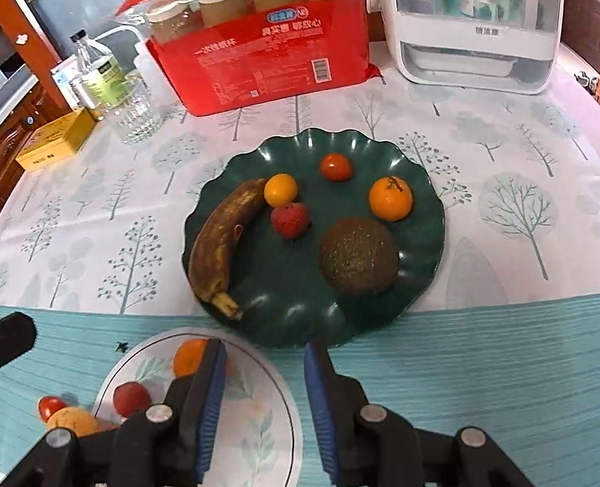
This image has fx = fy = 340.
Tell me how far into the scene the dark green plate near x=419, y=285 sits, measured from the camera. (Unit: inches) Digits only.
9.6
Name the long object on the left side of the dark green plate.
It is a banana with heavily browned skin.
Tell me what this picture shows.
A black two-fingered gripper reaches over a table with fruit on a dark green scalloped plate and a lighter plate, with packages, a bottle and a glass towards the back.
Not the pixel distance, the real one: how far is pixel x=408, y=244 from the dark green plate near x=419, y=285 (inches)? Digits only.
1.7
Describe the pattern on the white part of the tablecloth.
It is printed with trees and leafy branches in muted grey-green tones.
